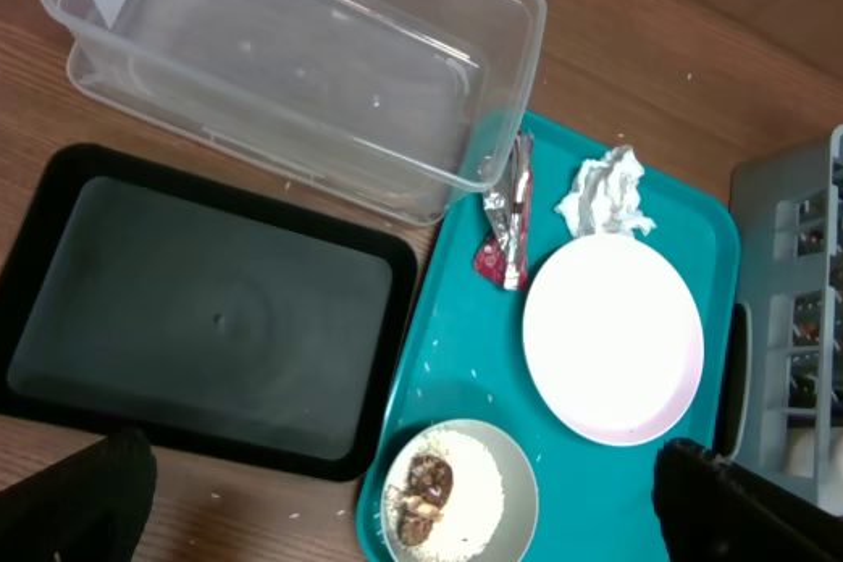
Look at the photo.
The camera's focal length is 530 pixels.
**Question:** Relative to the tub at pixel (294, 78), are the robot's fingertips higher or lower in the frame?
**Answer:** In the frame, the robot's fingertips appear lower than the tub at pixel (294, 78).

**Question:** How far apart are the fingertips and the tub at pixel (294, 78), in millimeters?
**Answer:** Looks like 419 mm.

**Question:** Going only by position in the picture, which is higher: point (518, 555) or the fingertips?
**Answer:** In the picture, the fingertips appear higher than point (518, 555).

